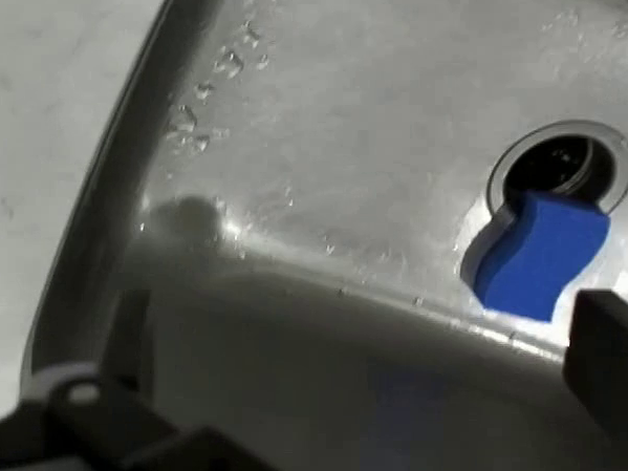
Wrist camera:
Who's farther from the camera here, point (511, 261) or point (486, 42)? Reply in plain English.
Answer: Point (511, 261) is further.
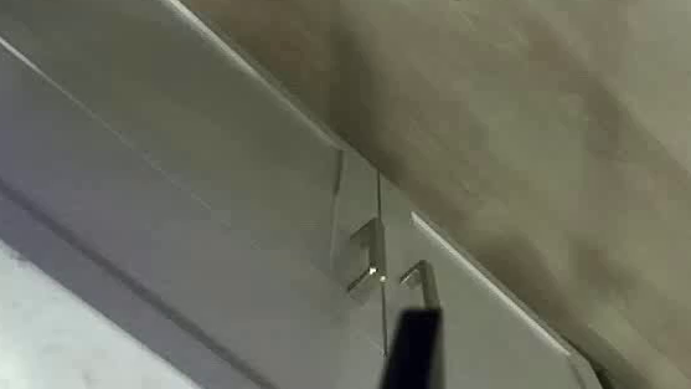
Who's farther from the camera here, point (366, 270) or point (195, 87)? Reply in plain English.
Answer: Point (195, 87) is further.
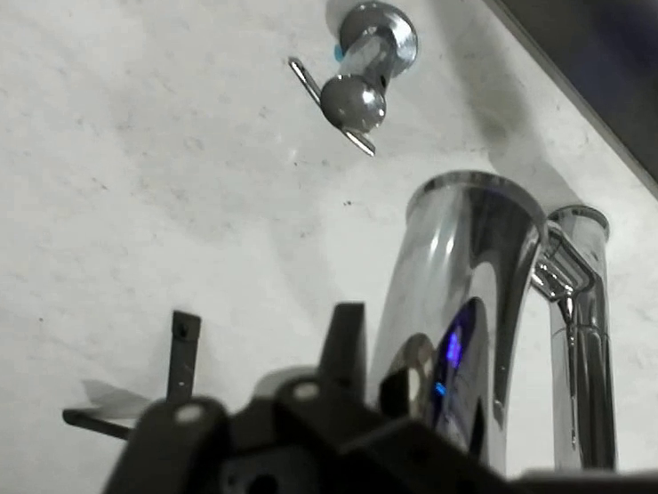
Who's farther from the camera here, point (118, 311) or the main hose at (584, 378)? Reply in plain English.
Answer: Point (118, 311) is further.
